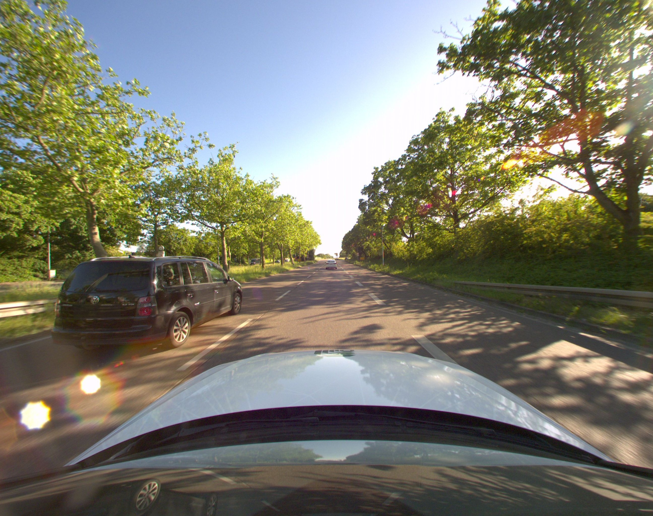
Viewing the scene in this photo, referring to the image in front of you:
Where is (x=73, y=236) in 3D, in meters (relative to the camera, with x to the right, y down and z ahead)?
(-36.41, -2.82, 34.55)

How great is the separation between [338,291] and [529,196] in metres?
12.5

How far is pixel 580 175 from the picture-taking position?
27.8 ft

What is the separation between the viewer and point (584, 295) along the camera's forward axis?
5.85 m

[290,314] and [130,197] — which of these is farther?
[130,197]

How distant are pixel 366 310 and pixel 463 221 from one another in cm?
1591

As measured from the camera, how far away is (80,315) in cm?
302

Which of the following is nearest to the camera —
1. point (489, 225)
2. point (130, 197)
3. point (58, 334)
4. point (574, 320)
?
point (58, 334)

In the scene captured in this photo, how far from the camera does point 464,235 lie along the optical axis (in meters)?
16.9

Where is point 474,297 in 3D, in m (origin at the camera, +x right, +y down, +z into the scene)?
(5.39, 1.53, 9.22)

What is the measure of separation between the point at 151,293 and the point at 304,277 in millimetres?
18603

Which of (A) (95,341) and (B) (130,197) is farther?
(B) (130,197)

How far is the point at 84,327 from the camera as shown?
10.1 feet

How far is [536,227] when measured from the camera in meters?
11.5

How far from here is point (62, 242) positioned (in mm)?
37244

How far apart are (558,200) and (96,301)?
17114 millimetres

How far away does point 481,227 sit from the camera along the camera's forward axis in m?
13.6

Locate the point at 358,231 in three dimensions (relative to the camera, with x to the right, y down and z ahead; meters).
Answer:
(5.85, -5.25, 52.74)

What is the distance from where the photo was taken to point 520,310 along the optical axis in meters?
7.01

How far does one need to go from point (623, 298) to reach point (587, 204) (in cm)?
589

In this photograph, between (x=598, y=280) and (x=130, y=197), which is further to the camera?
(x=130, y=197)

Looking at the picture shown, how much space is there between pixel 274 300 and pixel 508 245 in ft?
38.8

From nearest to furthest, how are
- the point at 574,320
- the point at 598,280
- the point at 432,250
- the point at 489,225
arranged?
the point at 574,320 → the point at 598,280 → the point at 489,225 → the point at 432,250
